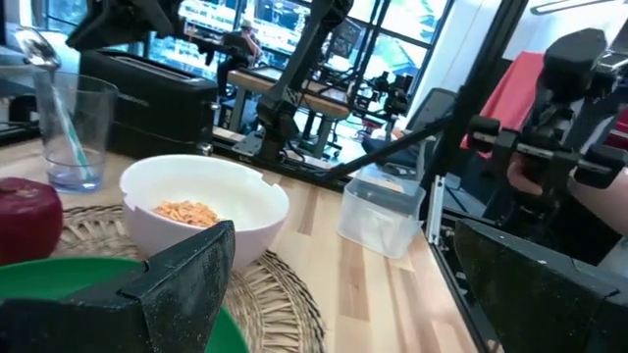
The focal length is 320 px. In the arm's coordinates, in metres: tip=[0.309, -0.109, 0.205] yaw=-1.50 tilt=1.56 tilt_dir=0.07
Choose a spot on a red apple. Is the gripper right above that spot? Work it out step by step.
Red apple: pixel (31, 209)
Spot straight below the gripper: below the picture
Error right in the picture ≈ -0.225 m
Error up in the picture ≈ 0.149 m
Picture right, in the arm's axes = (cos(yaw), sin(yaw)) = (cos(-1.50), sin(-1.50)) = (0.071, -0.997)
Picture up, in the arm's axes = (-sin(yaw), cos(yaw)) = (0.997, 0.071)
Move = error right × picture right + error up × picture up = -0.225 × (0.071, -0.997) + 0.149 × (0.997, 0.071) = (0.133, 0.235) m
New position = tip + move = (0.309, -0.109) + (0.133, 0.235) = (0.442, 0.126) m
Distance to move = √(0.133² + 0.235²) = 0.270 m
Lined up (within 0.02 m)? 0.270 ≥ 0.02, so no
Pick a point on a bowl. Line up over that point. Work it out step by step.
Bowl: pixel (175, 177)
Spot straight below the gripper: below the picture
Error right in the picture ≈ -0.160 m
Error up in the picture ≈ 0.292 m
Picture right, in the arm's axes = (cos(yaw), sin(yaw)) = (cos(-1.50), sin(-1.50)) = (0.071, -0.997)
Picture up, in the arm's axes = (-sin(yaw), cos(yaw)) = (0.997, 0.071)
Move = error right × picture right + error up × picture up = -0.160 × (0.071, -0.997) + 0.292 × (0.997, 0.071) = (0.280, 0.180) m
New position = tip + move = (0.309, -0.109) + (0.280, 0.180) = (0.589, 0.071) m
Distance to move = √(0.280² + 0.180²) = 0.333 m
Lined up to begin with (within 0.02 m)? 0.333 ≥ 0.02, so no
